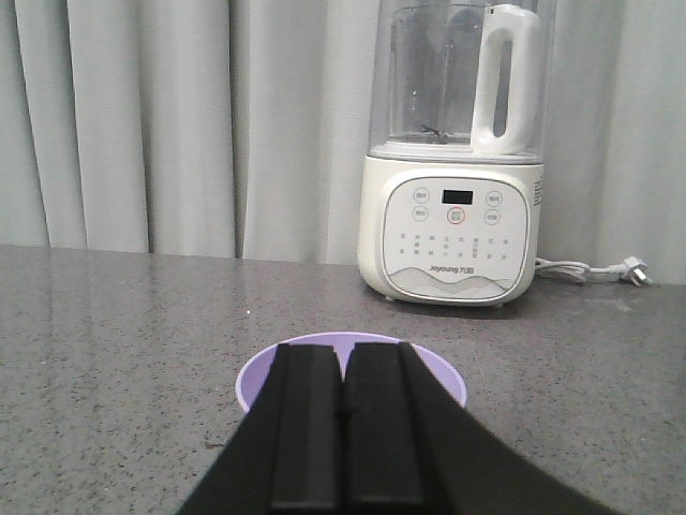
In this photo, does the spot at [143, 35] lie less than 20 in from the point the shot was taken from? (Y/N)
N
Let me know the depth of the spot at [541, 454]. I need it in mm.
~346 mm
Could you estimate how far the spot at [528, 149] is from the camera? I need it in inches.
~22.5 in
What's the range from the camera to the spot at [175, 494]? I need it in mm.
~301 mm
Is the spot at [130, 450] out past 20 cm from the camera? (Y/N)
Y
